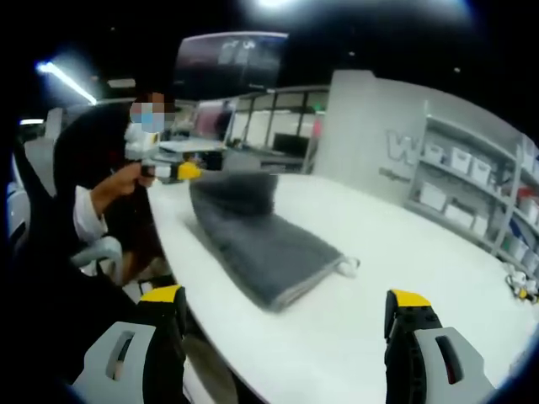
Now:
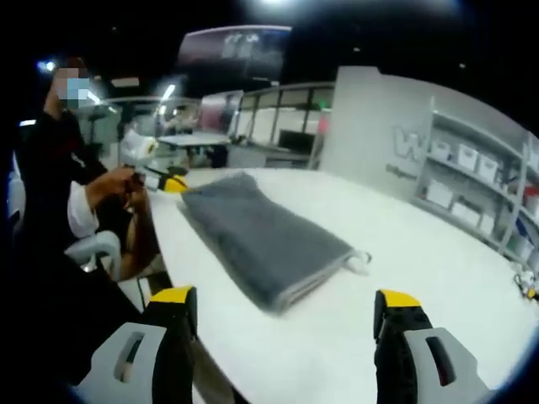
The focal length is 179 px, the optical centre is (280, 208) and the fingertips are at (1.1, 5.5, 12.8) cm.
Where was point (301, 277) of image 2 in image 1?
[296, 281]
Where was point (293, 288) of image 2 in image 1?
[289, 291]
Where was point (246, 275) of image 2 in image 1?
[246, 280]
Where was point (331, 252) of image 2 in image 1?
[323, 258]
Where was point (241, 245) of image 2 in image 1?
[240, 251]
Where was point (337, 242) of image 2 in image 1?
[328, 249]
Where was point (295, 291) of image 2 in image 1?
[290, 294]
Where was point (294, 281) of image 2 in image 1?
[290, 285]
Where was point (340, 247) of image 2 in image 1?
[331, 253]
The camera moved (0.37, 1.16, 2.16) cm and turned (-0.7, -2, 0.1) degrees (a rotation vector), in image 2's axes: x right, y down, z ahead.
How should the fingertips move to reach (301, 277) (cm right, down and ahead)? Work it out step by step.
In image 1: (296, 281)
Lens distortion: small
With the camera's turn undone = (296, 281) rotated by (0.7, 2, -0.1) degrees = (302, 279)
Parallax in y = 279 - 277 = 2 px, too small to triangulate
Estimated depth: about 19.0 cm
Right of the camera: about 2.3 cm
Down from the camera: about 7.7 cm
Offset = (right, down, depth) - fingertips = (2.3, 7.7, 19.0) - (1.1, 5.5, 12.8) = (1.2, 2.2, 6.2) cm
Would the fingertips close on that exact spot? no
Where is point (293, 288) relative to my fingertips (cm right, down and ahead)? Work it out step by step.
In image 1: (289, 291)
Lens distortion: small
With the camera's turn undone = (289, 291) rotated by (0.7, 2, -0.1) degrees = (295, 289)
Parallax in x = 295 - 293 = 2 px, too small to triangulate
Estimated depth: about 17.3 cm
Right of the camera: about 1.3 cm
Down from the camera: about 8.3 cm
Offset = (right, down, depth) - fingertips = (1.3, 8.3, 17.3) - (1.1, 5.5, 12.8) = (0.2, 2.8, 4.5) cm
Would the fingertips close on that exact spot? no
